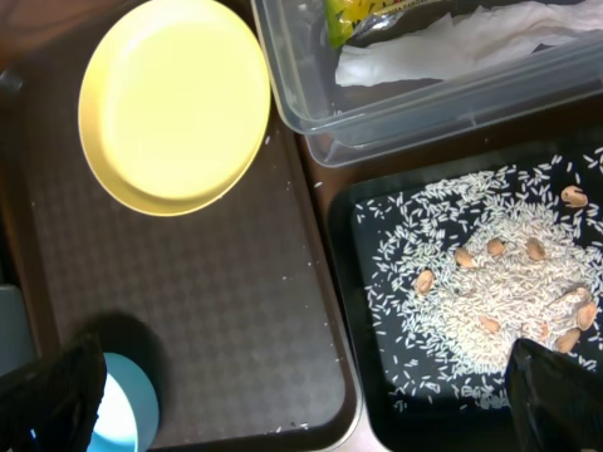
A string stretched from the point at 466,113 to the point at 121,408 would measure 383 mm.
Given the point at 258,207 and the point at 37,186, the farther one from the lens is the point at 37,186.
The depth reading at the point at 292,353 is 329 mm.
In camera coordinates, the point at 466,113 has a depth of 286 mm.
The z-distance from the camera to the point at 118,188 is 362 mm.
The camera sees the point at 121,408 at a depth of 370 mm.
